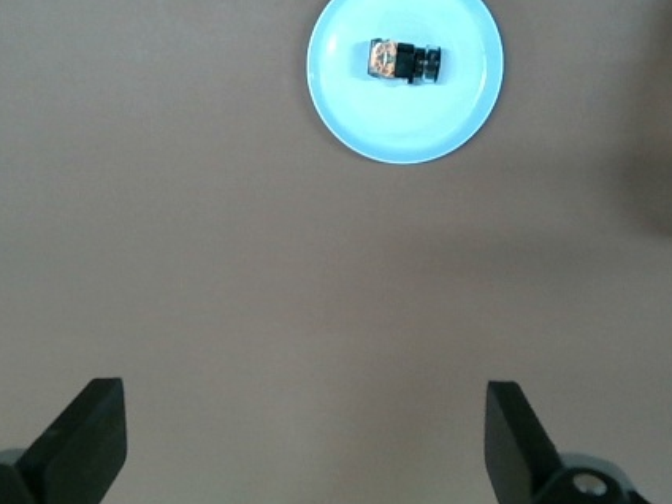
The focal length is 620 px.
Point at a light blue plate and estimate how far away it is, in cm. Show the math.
Location: (393, 121)
Endpoints: (308, 64), (503, 64)
Apparent size = 503 − 308 = 195 px
Physical size ≈ 18.6 cm
Distance = focal length × physical size / apparent size = 620 × 18.6 / 195 = 59.1 cm
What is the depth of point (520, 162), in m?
0.613
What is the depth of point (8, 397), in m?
0.676
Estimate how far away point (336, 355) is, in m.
0.654
